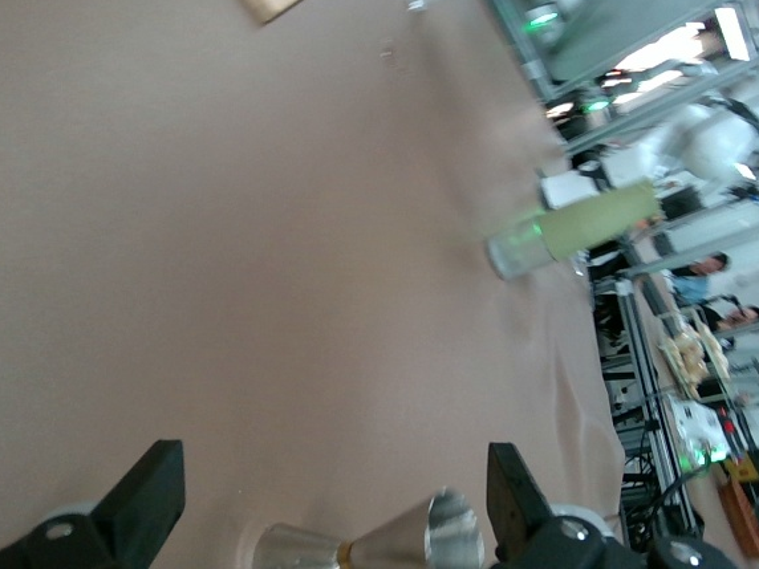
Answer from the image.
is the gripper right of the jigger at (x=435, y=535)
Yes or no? no
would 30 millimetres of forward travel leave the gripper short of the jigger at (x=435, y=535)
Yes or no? yes
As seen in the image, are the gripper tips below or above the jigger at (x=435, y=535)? In the image, the gripper tips are above the jigger at (x=435, y=535).
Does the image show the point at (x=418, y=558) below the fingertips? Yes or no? Yes.
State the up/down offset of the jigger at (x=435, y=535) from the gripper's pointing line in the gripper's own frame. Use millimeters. Shift 70 millimetres down to line up.
